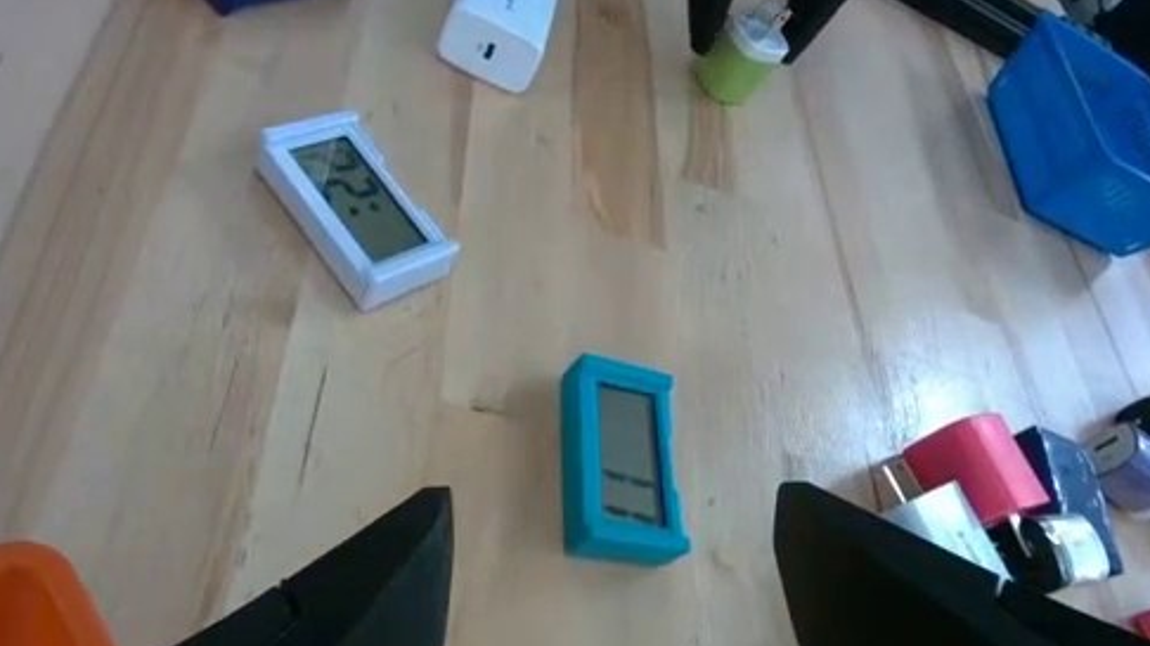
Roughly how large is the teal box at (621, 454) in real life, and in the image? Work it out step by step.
Physical span ~ 6.5 cm
Edge pixels: (615, 361), (628, 559)
Span in the image = sqrt((628 - 615)**2 + (559 - 361)**2) = 198 px
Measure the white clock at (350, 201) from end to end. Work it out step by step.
Physical span ~ 6.5 cm
Edge pixels: (290, 124), (417, 287)
Span in the image = sqrt((417 - 290)**2 + (287 - 124)**2) = 207 px
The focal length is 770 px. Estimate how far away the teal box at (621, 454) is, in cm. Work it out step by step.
Depth = focal length * physical span / span in the image = 770 * 6.5 / 198 = 25.3 cm
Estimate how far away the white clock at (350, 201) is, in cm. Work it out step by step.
Depth = focal length * physical span / span in the image = 770 * 6.5 / 207 = 24.2 cm
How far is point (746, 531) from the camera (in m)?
0.268
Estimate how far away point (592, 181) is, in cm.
31.6
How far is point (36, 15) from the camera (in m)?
0.236
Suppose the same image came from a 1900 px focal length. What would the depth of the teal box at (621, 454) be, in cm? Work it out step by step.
Depth = focal length * physical span / span in the image = 1900 * 6.5 / 198 = 62.4 cm
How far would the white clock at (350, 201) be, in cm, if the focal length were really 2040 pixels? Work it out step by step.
Depth = focal length * physical span / span in the image = 2040 * 6.5 / 207 = 64.1 cm
